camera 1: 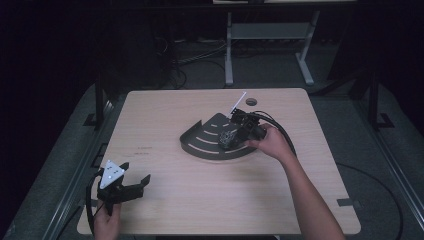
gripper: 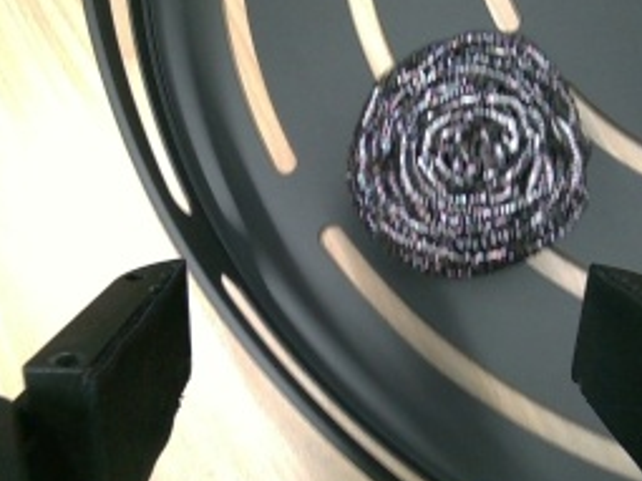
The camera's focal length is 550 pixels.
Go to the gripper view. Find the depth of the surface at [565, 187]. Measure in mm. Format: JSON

{"answer_mm": 120}

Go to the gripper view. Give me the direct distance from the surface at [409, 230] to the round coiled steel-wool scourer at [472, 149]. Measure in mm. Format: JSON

{"answer_mm": 23}

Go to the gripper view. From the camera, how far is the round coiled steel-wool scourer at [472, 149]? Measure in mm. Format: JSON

{"answer_mm": 123}

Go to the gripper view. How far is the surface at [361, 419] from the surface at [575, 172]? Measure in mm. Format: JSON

{"answer_mm": 88}

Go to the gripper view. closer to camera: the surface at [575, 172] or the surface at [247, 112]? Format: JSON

{"answer": "surface at [575, 172]"}

